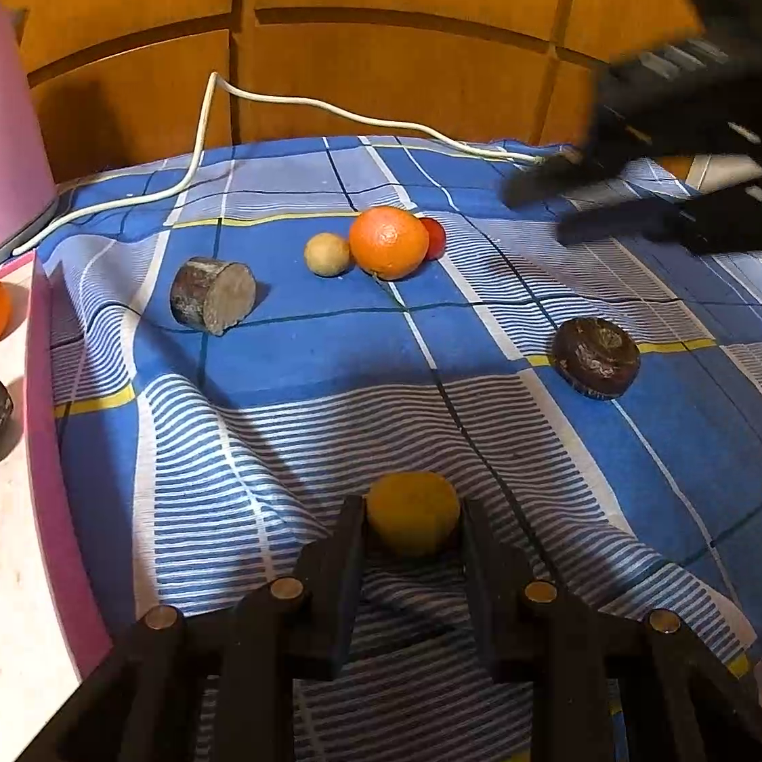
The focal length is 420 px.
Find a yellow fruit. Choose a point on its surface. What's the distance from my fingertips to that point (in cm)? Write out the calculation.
Where the fingertips would meet: at (410, 510), depth ≈ 13.1 cm
Yellow fruit: at (412, 511), depth ≈ 10.9 cm
Forward = object depth - fingertip depth = 10.9 - 13.1 = -2.2 cm
Right of the fingertips ≈ 0.1 cm
Down from the fingertips ≈ -0.5 cm
Total distance = sqrt(forward^2 + right^2 + down^2) = sqrt((-2.2)^2 + 0.1^2 + (-0.5)^2) = 2.3 cm
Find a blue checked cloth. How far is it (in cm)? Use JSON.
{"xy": [292, 418], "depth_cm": 14.5}
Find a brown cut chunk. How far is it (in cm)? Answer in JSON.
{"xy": [213, 296], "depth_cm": 15.2}
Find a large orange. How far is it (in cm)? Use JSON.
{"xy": [389, 242], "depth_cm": 19.2}
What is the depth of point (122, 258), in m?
0.194
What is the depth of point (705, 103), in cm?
6.3
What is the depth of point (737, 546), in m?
0.125
